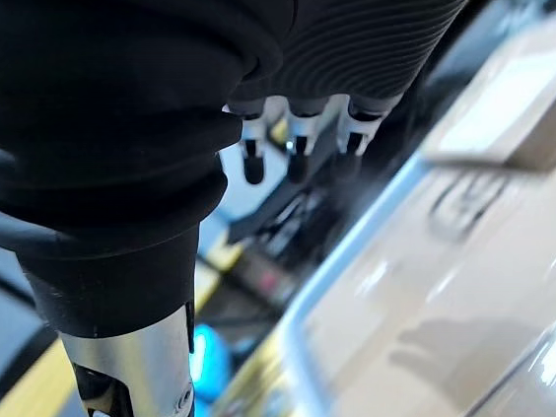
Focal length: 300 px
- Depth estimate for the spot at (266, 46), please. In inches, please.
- 2.4 inches
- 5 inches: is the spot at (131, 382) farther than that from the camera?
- no
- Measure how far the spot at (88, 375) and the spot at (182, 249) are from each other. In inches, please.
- 1.6 inches
